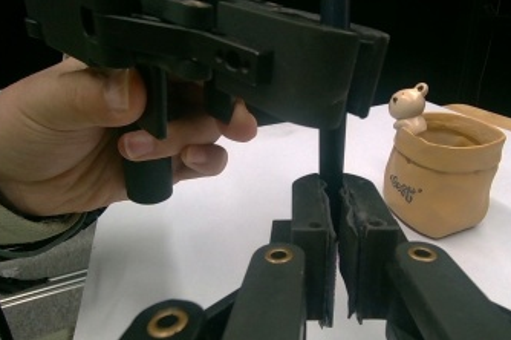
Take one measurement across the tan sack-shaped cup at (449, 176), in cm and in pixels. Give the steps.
Physical size ≈ 7.4 cm
Endpoints: (389, 162), (490, 187)
Size in the image = √((490 − 389)² + (187 − 162)²) = 104 px
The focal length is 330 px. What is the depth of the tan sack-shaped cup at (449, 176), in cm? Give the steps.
Depth = focal length × physical size ÷ size in the image = 330 × 7.4 ÷ 104 = 23.5 cm
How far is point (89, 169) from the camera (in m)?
0.178
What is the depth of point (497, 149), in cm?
22.2
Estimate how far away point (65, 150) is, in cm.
15.5
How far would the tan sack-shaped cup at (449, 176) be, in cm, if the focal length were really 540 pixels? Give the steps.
Depth = focal length × physical size ÷ size in the image = 540 × 7.4 ÷ 104 = 38.4 cm
